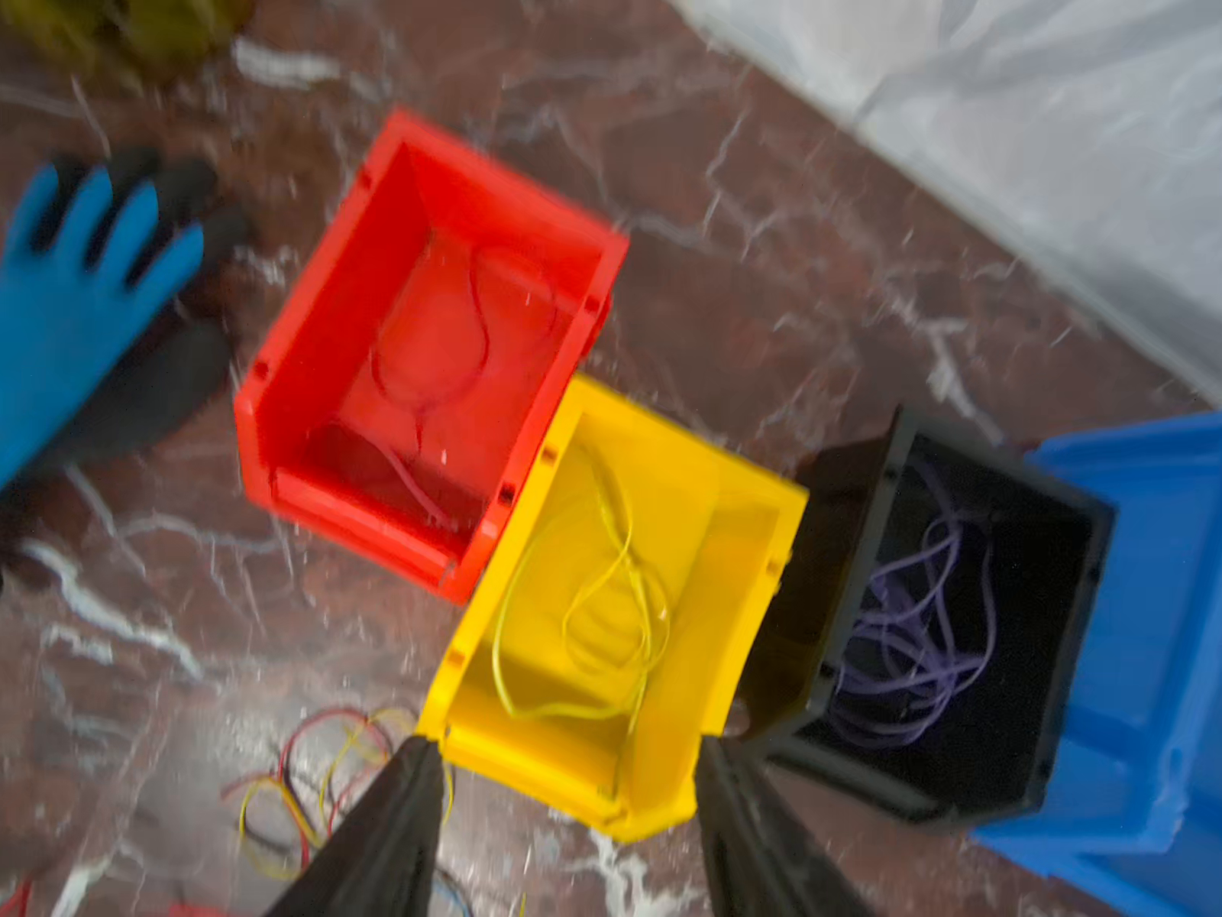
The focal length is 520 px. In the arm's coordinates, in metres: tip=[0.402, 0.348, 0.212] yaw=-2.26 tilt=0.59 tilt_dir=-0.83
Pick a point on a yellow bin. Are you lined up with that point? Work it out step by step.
Yellow bin: pixel (652, 526)
Where the gripper would land: (538, 604)
Offset right in the picture ≈ 0.067 m
Offset up in the picture ≈ 0.041 m
Picture right, in the arm's axes = (cos(yaw), sin(yaw)) = (cos(-2.26), sin(-2.26)) = (-0.636, -0.772)
Picture up, in the arm's axes = (-sin(yaw), cos(yaw)) = (0.772, -0.636)
Move = offset right · picture right + offset up · picture up = 0.067 · (-0.636, -0.772) + 0.041 · (0.772, -0.636) = (-0.011, -0.078) m
Goal = tip + move = (0.402, 0.348) + (-0.011, -0.078) = (0.391, 0.270) m
Distance to move = √((-0.011)² + (-0.078)²) = 0.079 m
Lined up (within 0.02 m)? 0.079 ≥ 0.02, so no
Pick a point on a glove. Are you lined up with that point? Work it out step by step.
Glove: pixel (97, 262)
Where the gripper would land: (538, 604)
Offset right in the picture ≈ -0.232 m
Offset up in the picture ≈ 0.167 m
Picture right, in the arm's axes = (cos(yaw), sin(yaw)) = (cos(-2.26), sin(-2.26)) = (-0.636, -0.772)
Picture up, in the arm's axes = (-sin(yaw), cos(yaw)) = (0.772, -0.636)
Move = offset right · picture right + offset up · picture up = -0.232 · (-0.636, -0.772) + 0.167 · (0.772, -0.636) = (0.276, 0.073) m
Goal = tip + move = (0.402, 0.348) + (0.276, 0.073) = (0.678, 0.421) m
Distance to move = √(0.276² + 0.073²) = 0.285 m
Lined up (within 0.02 m)? 0.285 ≥ 0.02, so no
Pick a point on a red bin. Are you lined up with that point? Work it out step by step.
Red bin: pixel (438, 326)
Where the gripper would land: (538, 604)
Offset right in the picture ≈ -0.060 m
Offset up in the picture ≈ 0.149 m
Picture right, in the arm's axes = (cos(yaw), sin(yaw)) = (cos(-2.26), sin(-2.26)) = (-0.636, -0.772)
Picture up, in the arm's axes = (-sin(yaw), cos(yaw)) = (0.772, -0.636)
Move = offset right · picture right + offset up · picture up = -0.060 · (-0.636, -0.772) + 0.149 · (0.772, -0.636) = (0.153, -0.048) m
Goal = tip + move = (0.402, 0.348) + (0.153, -0.048) = (0.555, 0.300) m
Distance to move = √(0.153² + (-0.048)²) = 0.160 m
Lined up (within 0.02 m)? 0.160 ≥ 0.02, so no
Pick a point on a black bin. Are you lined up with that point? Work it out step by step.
Black bin: pixel (973, 775)
Where the gripper would land: (538, 604)
Offset right in the picture ≈ 0.217 m
Offset up in the picture ≈ -0.074 m
Picture right, in the arm's axes = (cos(yaw), sin(yaw)) = (cos(-2.26), sin(-2.26)) = (-0.636, -0.772)
Picture up, in the arm's axes = (-sin(yaw), cos(yaw)) = (0.772, -0.636)
Move = offset right · picture right + offset up · picture up = 0.217 · (-0.636, -0.772) + (-0.074) · (0.772, -0.636) = (-0.195, -0.120) m
Goal = tip + move = (0.402, 0.348) + (-0.195, -0.120) = (0.207, 0.228) m
Distance to move = √((-0.195)² + (-0.120)²) = 0.229 m
Lined up (within 0.02 m)? 0.229 ≥ 0.02, so no
